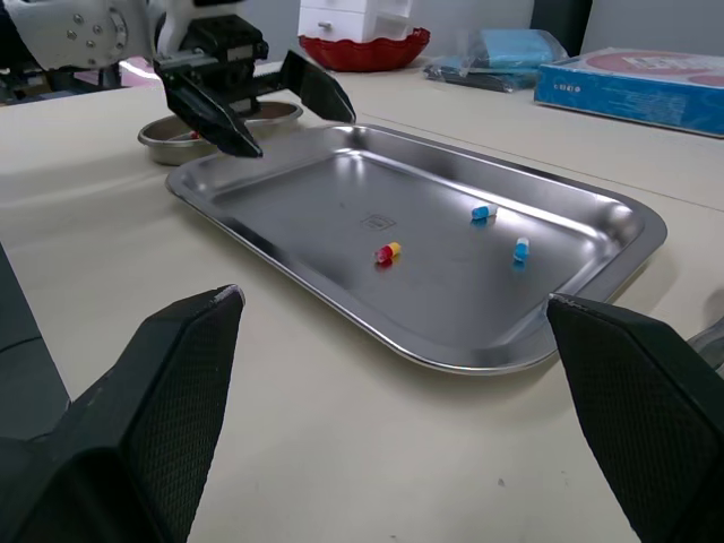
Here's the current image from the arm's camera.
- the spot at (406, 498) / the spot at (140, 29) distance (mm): 351
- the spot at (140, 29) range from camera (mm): 317
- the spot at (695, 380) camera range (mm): 63
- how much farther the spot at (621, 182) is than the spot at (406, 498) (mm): 222
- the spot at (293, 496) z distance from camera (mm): 151
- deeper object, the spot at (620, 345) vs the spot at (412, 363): spot at (412, 363)
